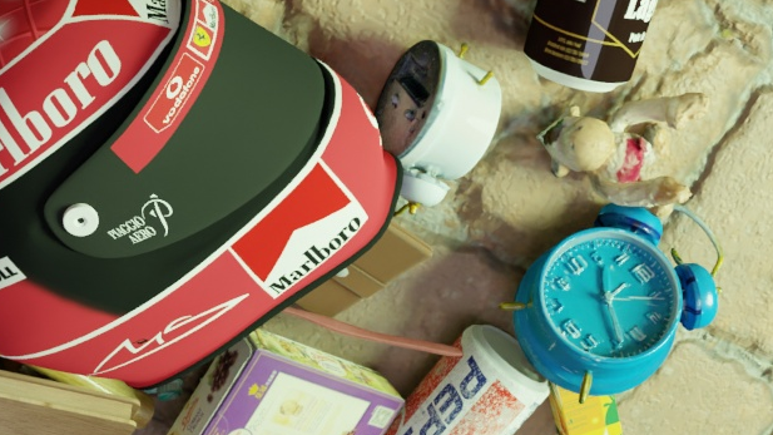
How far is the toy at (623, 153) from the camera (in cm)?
78.3
